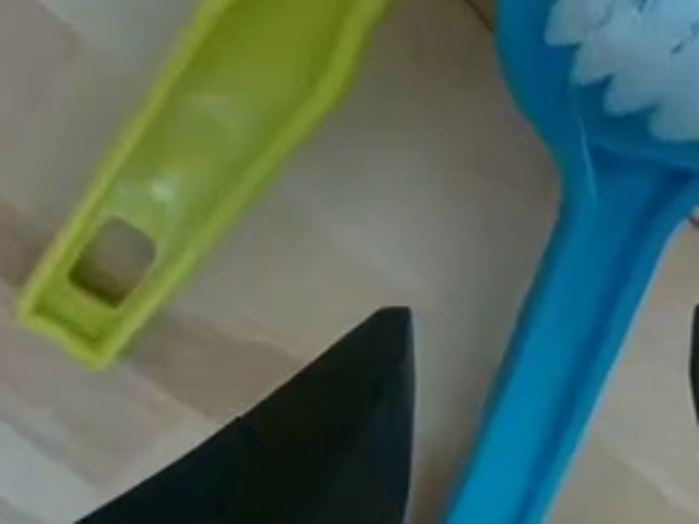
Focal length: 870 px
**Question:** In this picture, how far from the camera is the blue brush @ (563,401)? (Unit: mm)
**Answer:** 115 millimetres.

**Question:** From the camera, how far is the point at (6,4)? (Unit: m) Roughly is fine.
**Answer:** 0.12 metres.

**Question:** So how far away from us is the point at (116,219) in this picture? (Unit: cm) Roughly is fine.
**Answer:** 13 centimetres.

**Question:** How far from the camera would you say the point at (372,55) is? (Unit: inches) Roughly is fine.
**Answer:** 5 inches.

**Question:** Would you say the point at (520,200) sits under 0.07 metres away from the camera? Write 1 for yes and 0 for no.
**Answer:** 0

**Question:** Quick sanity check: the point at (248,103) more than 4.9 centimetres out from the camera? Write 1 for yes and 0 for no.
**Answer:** 1

